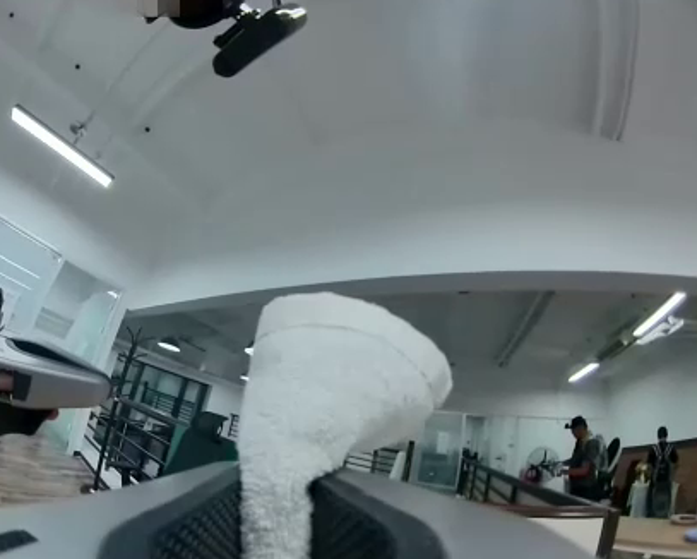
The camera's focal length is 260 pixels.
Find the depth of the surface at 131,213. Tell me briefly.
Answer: It's 253 cm away.
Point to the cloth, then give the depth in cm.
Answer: 315,410, 9 cm
